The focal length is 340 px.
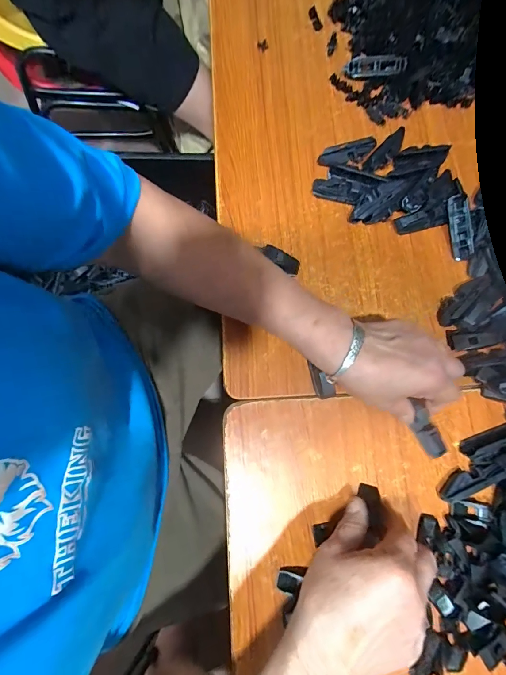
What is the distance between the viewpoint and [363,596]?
9.01 inches

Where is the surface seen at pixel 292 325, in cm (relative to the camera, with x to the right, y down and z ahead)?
(3.3, -1.0, 28.0)

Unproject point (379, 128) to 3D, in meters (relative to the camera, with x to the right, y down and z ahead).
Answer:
(0.170, -0.281, 0.449)

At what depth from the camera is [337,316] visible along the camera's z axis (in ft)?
0.94

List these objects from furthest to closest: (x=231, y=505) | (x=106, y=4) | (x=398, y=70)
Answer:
(x=106, y=4) → (x=398, y=70) → (x=231, y=505)

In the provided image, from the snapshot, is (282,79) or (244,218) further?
(282,79)

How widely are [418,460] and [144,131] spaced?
0.93 m

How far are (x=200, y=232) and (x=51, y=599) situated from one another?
0.25 metres

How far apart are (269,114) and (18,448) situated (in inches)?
18.12

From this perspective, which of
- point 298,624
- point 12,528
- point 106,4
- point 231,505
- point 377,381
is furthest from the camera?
point 106,4

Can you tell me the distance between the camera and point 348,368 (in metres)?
0.28

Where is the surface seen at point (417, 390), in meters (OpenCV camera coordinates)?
(0.139, 0.045, 0.284)

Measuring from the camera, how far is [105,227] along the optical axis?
237mm

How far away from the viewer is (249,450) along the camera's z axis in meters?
0.34

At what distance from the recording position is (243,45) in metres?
0.46

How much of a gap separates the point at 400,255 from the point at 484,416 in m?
0.20

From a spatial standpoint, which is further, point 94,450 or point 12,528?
point 94,450

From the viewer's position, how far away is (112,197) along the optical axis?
23.5 centimetres

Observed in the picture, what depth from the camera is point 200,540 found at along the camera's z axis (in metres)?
0.40

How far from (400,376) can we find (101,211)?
0.26m

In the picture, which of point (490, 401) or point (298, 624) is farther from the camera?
point (490, 401)

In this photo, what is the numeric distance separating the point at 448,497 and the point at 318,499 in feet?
0.41

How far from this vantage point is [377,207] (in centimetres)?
38.7
